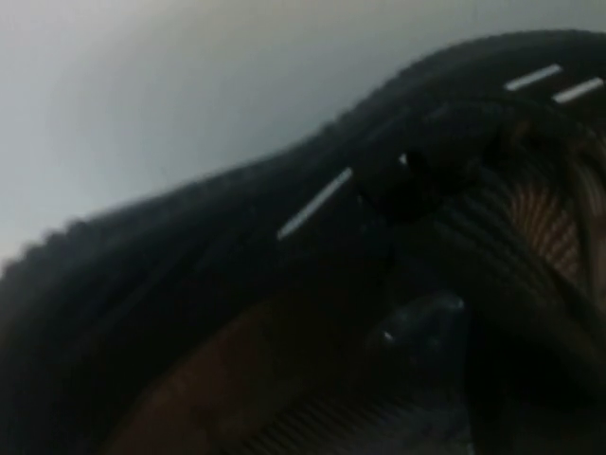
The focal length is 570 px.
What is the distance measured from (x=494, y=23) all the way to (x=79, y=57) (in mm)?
168

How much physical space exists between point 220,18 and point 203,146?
0.169ft

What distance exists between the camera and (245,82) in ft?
0.77

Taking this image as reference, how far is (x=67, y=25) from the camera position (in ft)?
0.76

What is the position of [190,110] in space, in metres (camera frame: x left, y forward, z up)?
(0.043, 0.238, 0.051)

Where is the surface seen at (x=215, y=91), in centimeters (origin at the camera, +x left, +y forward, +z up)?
(3.3, 23.5, 5.9)

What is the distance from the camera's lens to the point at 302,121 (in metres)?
0.24

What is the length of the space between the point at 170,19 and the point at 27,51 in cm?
6.0

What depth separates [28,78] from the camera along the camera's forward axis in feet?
0.77

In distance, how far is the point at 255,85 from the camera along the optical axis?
23.4cm

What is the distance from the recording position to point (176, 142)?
0.24 meters

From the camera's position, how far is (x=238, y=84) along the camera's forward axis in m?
0.23

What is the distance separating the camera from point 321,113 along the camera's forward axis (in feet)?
0.78

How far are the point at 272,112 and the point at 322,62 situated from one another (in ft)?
0.09
